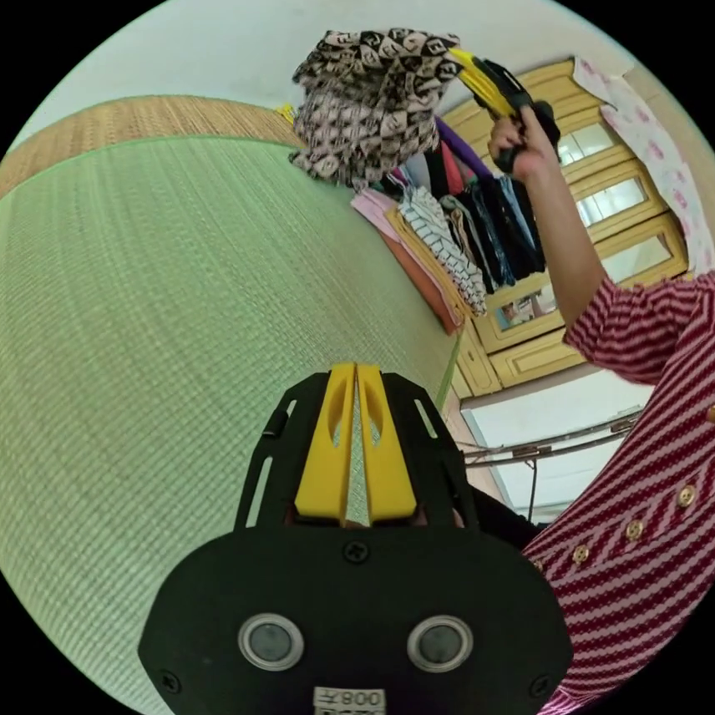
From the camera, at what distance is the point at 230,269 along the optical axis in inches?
11.56

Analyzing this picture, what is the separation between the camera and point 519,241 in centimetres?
92.6

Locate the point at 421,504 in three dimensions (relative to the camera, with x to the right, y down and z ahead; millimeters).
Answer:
(19, 43, 60)

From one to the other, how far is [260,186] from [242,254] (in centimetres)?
21.4

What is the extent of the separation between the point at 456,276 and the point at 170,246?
0.608m

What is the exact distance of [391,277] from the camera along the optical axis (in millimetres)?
604

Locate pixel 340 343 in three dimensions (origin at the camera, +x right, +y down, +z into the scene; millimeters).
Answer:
(-28, -23, 385)

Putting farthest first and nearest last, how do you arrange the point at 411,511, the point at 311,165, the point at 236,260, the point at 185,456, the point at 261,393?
the point at 311,165, the point at 236,260, the point at 261,393, the point at 185,456, the point at 411,511

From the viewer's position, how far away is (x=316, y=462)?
0.072m

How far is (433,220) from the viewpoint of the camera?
1.908 feet

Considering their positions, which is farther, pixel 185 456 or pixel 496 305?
pixel 496 305

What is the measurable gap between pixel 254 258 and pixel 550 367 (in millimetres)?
2190

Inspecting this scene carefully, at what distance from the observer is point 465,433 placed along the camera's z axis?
6.323ft

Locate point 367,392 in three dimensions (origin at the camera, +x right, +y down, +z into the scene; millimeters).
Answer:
(4, 16, 108)

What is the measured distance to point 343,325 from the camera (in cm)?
40.9

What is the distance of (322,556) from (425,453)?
0.047m

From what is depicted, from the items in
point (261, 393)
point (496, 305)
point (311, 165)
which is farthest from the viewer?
point (496, 305)

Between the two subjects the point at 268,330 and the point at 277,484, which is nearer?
the point at 277,484

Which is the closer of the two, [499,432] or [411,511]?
[411,511]

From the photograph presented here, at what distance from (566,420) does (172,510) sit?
8.495ft

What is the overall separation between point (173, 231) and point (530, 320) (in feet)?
6.661

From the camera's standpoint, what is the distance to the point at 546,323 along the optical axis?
57.12 inches

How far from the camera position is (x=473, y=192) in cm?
92.9
